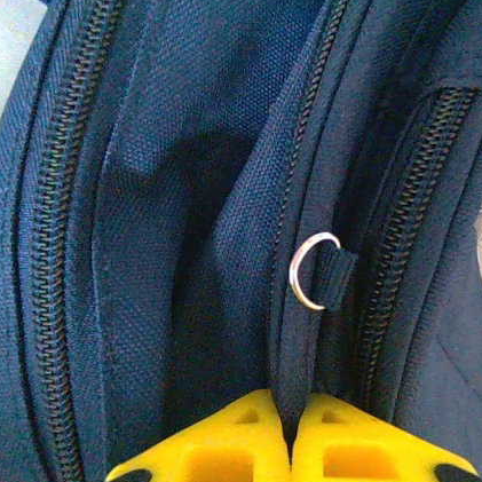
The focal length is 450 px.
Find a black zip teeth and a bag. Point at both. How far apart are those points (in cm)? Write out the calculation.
Black zip teeth: at (401, 228), depth: about 8.6 cm
Bag: at (131, 205), depth: about 9.0 cm
Offset across the image: about 5.3 cm
Depth offset = 9.0 - 8.6 = 0.4 cm
Straight-line distance = sqrt(offset across the image^2 + depth offset^2) = sqrt(5.3^2 + 0.4^2) = 5.3 cm
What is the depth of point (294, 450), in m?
0.069
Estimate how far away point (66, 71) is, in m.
0.080
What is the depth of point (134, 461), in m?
0.066
